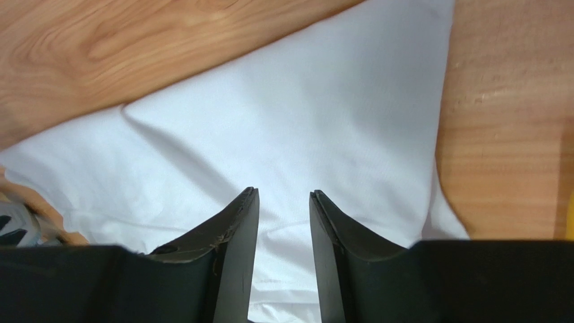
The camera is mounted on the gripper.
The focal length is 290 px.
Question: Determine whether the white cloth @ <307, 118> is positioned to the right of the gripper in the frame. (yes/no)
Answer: yes

